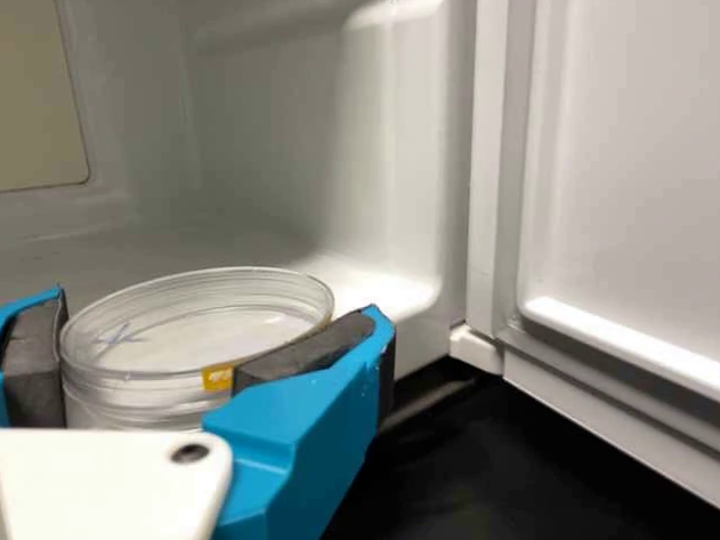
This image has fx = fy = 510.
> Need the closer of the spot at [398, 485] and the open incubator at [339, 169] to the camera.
The spot at [398, 485], it seems.
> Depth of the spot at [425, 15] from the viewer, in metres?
Roughly 0.206 m from the viewpoint.
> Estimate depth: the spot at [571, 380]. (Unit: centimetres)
About 19.6 cm from the camera.
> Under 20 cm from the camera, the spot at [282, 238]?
no
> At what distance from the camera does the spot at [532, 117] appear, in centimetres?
About 18.5 cm.
